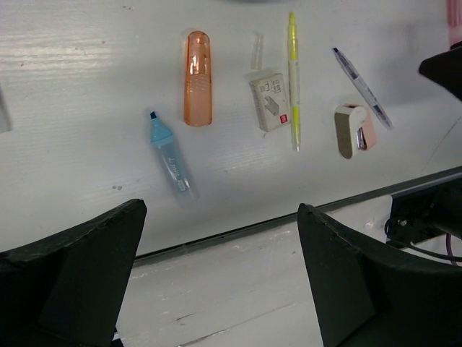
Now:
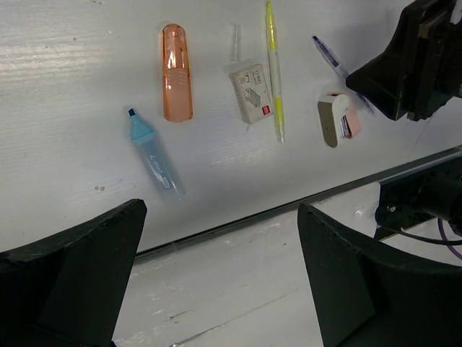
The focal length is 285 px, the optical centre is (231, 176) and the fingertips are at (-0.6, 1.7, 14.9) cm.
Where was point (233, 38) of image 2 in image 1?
[256, 47]
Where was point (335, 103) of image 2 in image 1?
[352, 114]
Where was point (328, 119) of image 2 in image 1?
[344, 130]
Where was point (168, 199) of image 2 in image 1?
[183, 201]
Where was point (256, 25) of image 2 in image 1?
[279, 35]
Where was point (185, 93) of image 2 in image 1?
[206, 99]
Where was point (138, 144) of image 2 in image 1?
[157, 147]
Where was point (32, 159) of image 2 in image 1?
[55, 156]
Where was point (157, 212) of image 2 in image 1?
[170, 214]
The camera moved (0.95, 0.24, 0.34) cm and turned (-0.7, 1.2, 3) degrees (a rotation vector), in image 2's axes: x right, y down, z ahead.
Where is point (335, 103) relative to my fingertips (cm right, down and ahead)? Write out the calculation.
Match in image 1: (352, 114)
Lens distortion: small
Corrected for the turn = (352, 114) rotated by (0.7, -1.2, -3) degrees = (342, 105)
Shift in x = 342 - 335 = 7 px, too small to triangulate
Estimated depth: about 31.9 cm
Right of the camera: about 11.8 cm
Down from the camera: about -8.2 cm
From the fingertips = (right, down, depth) - fingertips = (11.8, -8.2, 31.9) - (-0.6, 1.7, 14.9) = (12.4, -9.9, 17.0) cm
If I closed now, would that point be between the fingertips? no
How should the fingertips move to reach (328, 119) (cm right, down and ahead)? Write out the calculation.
Match in image 1: (344, 130)
Lens distortion: small
Corrected for the turn = (344, 130) rotated by (0.7, -1.2, -3) degrees = (335, 121)
Shift in x = 335 - 328 = 7 px, too small to triangulate
Estimated depth: about 33.5 cm
Right of the camera: about 11.6 cm
Down from the camera: about -6.7 cm
From the fingertips = (right, down, depth) - fingertips = (11.6, -6.7, 33.5) - (-0.6, 1.7, 14.9) = (12.2, -8.4, 18.6) cm
If I closed now, would that point be between the fingertips? no
